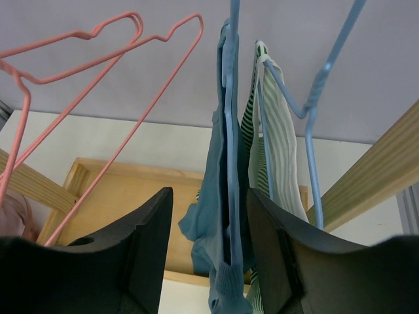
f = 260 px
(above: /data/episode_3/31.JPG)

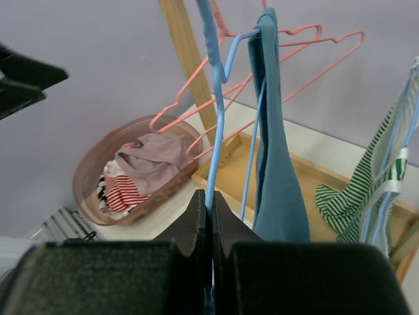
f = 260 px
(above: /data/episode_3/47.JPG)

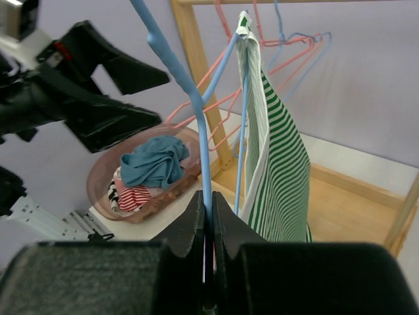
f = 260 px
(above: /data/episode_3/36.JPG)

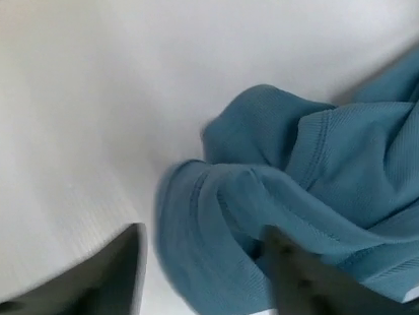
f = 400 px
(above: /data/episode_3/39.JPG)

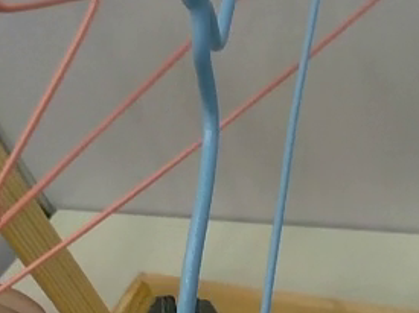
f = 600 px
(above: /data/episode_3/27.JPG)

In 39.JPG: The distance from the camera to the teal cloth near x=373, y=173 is 23 cm.
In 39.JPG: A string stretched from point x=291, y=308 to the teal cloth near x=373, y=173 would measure 15 cm.
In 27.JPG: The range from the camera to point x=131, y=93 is 83 cm.
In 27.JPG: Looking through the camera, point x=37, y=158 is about 102 cm away.
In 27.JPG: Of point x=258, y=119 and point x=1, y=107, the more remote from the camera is point x=1, y=107.
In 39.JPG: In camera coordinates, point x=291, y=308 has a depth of 11 cm.
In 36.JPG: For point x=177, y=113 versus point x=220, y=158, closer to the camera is point x=220, y=158.
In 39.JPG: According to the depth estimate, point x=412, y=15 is 29 cm from the camera.
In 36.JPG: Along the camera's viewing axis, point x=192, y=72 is 65 cm out.
